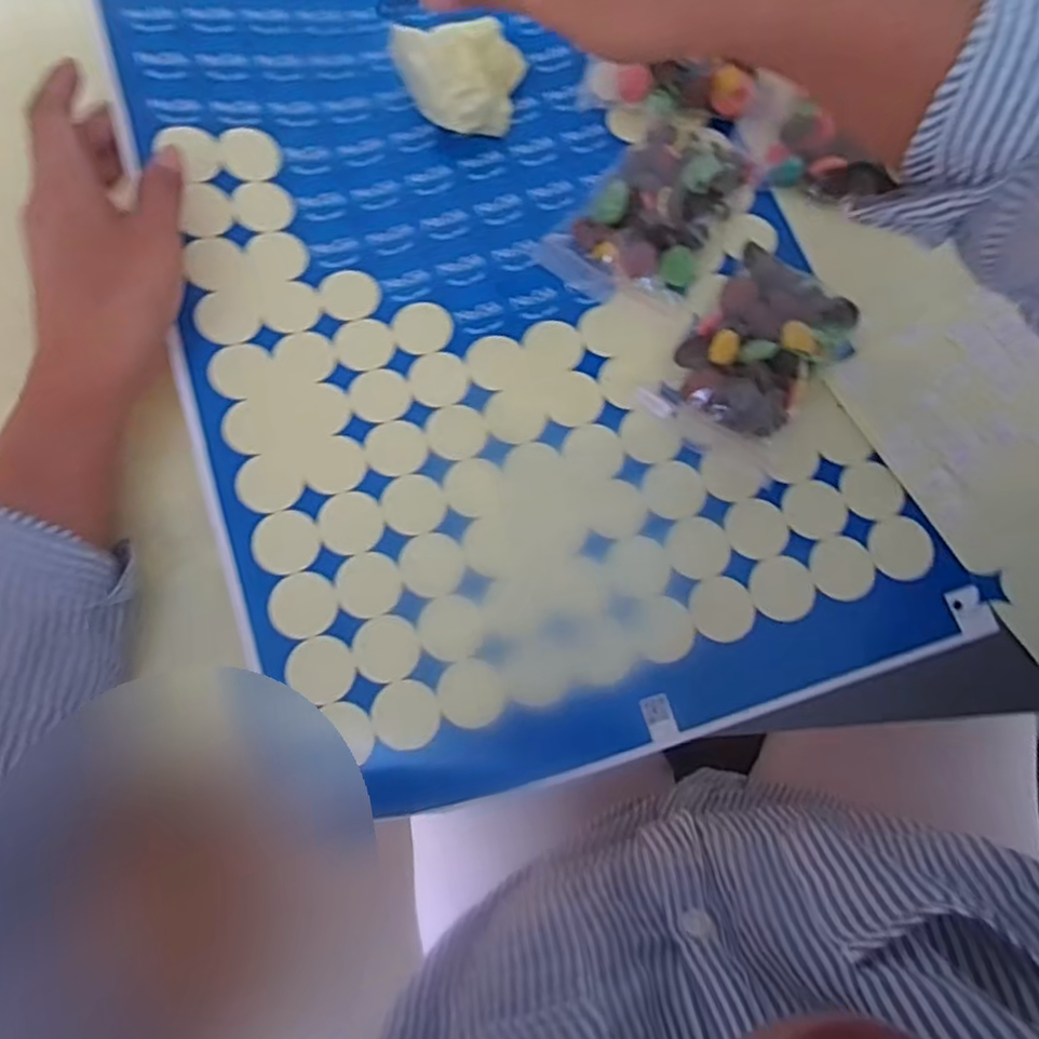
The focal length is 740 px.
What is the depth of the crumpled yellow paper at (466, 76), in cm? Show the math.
Edge pixels: (393, 64), (527, 65)
Actual span ≈ 7.1 cm
Apparent span = √((527 - 393)² + (65 - 64)²) = 134 px
Depth = focal length · actual span / apparent span = 740 · 7.1 / 134 = 39.2 cm
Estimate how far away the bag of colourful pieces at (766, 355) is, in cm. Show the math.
Edge pixels: (814, 278), (699, 444)
Actual span ≈ 9.9 cm
Apparent span = √((814 - 699)² + (444 - 278)²) = 202 px
Depth = focal length · actual span / apparent span = 740 · 9.9 / 202 = 36.3 cm
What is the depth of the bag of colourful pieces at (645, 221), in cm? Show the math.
Edge pixels: (730, 142), (585, 295)
Actual span ≈ 10.9 cm
Apparent span = √((730 - 585)² + (295 - 142)²) = 211 px
Depth = focal length · actual span / apparent span = 740 · 10.9 / 211 = 38.2 cm
